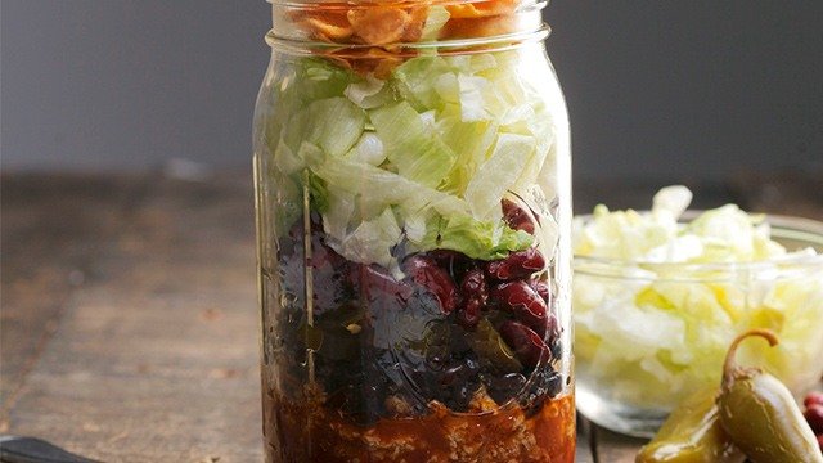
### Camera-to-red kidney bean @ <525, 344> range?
About 0.69 m from the camera.

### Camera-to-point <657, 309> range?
About 0.80 m from the camera.

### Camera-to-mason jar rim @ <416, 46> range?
About 0.66 m from the camera.

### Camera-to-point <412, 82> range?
About 0.66 m from the camera.

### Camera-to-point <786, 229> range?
About 0.87 m from the camera.

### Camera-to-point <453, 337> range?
About 0.68 m from the camera.

